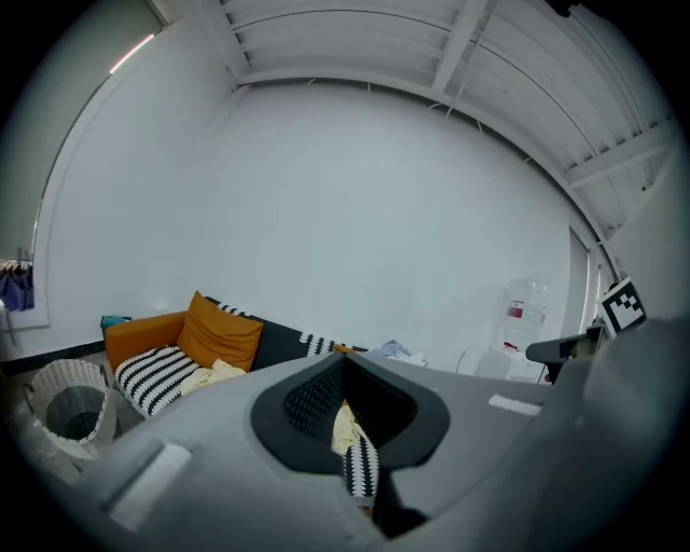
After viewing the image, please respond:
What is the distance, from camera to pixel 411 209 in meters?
0.96

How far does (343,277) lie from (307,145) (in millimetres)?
990

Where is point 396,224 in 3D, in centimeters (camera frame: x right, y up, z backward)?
(32.3, 29.8, -95.6)

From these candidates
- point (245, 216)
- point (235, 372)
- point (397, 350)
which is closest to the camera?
point (235, 372)

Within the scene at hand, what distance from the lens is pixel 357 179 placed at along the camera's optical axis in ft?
3.18

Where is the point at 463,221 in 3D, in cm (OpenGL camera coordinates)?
(82.2, 35.6, -95.1)

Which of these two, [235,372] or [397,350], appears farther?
[397,350]

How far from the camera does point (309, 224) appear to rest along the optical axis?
0.96 m

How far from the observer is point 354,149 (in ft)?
3.21

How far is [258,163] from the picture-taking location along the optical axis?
0.99 m

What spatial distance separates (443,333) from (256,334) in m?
1.13

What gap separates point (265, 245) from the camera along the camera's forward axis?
0.96 metres

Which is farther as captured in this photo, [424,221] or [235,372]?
[424,221]

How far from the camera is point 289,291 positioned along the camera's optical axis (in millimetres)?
954

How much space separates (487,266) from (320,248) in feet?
3.83

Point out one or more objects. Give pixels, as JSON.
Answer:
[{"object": "basket", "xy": [74, 401]}]

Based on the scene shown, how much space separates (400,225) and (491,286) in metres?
0.81

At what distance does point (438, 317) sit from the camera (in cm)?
93.5
